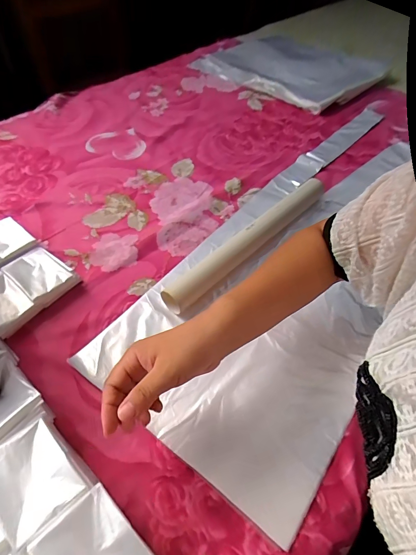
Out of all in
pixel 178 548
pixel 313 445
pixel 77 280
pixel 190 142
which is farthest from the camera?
pixel 190 142

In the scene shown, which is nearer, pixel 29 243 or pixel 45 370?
pixel 45 370

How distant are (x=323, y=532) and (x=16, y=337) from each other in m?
0.412

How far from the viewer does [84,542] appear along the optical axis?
0.873 feet

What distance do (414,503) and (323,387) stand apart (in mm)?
185

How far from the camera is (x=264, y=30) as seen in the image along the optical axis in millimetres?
999

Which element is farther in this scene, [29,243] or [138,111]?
[138,111]

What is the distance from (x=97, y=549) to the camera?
0.870ft

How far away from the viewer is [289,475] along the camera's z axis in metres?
0.349

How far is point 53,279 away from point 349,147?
65.3 cm

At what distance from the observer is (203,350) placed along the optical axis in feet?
0.966

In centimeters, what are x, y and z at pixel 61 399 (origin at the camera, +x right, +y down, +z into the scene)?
(-16.9, 14.2, 39.1)

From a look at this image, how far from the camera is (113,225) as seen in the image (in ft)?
1.878

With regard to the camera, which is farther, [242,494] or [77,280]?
[77,280]

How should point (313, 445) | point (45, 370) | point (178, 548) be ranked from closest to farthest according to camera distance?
point (178, 548) < point (313, 445) < point (45, 370)

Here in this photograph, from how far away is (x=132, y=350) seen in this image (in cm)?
30.4

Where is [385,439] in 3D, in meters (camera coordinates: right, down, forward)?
(0.142, 0.129, 0.270)

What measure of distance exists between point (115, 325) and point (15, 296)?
136 millimetres

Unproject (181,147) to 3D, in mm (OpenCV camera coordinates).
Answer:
(-56, -279, 724)

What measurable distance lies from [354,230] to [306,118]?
0.576 metres

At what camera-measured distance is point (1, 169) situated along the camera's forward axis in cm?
64.6

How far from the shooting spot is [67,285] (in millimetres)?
474

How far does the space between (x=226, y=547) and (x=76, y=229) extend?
1.566ft
